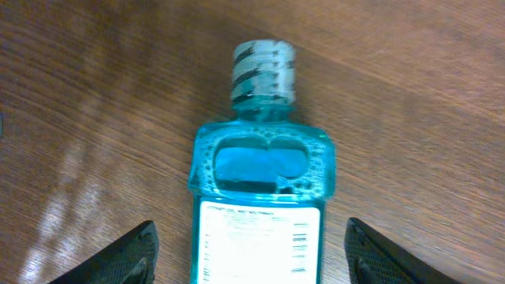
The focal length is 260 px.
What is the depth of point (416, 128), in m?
0.15
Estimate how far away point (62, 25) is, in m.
0.16
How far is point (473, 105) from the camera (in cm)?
15.0
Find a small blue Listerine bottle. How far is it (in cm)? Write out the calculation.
Pixel: (262, 181)
Edges: (192, 162), (334, 162)
Apparent size = 334 - 192 = 142 px
Physical size: about 6.7 cm
Distance from the camera = focal length * physical size / apparent size = 260 * 6.7 / 142 = 12.3 cm
